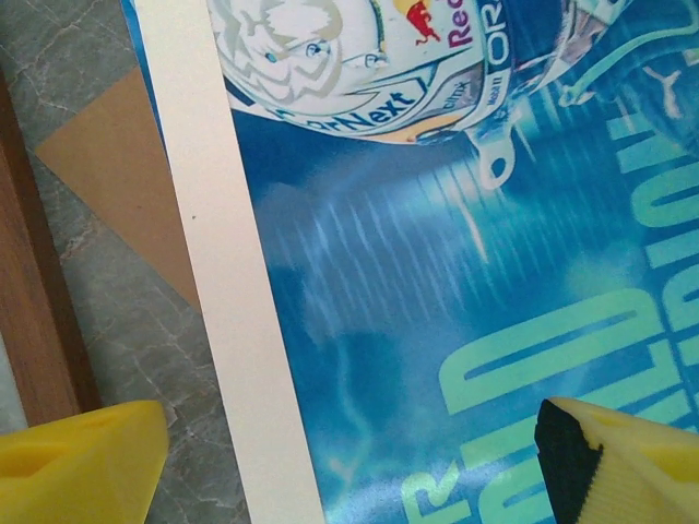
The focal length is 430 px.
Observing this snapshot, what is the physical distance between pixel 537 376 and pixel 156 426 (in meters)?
0.145

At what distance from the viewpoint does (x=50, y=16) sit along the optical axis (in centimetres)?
15.1

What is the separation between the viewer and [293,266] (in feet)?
0.521

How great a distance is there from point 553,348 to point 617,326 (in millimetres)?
32

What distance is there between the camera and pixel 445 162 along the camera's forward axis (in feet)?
0.565

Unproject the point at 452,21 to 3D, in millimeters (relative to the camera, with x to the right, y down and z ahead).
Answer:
(45, -101, 177)

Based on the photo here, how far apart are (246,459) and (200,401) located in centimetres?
2.6

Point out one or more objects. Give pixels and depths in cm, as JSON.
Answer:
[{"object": "mat", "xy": [222, 268], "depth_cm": 15.4}]

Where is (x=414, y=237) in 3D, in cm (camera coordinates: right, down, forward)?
(2.7, -1.0, 16.8)

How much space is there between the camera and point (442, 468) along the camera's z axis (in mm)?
164

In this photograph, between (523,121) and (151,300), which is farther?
(523,121)

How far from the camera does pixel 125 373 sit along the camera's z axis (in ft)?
0.483

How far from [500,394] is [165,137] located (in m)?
0.161

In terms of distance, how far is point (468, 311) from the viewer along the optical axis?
0.557 feet

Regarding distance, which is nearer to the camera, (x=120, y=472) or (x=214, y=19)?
(x=120, y=472)

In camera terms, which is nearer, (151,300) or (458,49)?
(151,300)

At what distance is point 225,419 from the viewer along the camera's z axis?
152mm

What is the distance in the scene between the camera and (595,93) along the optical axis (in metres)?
0.187
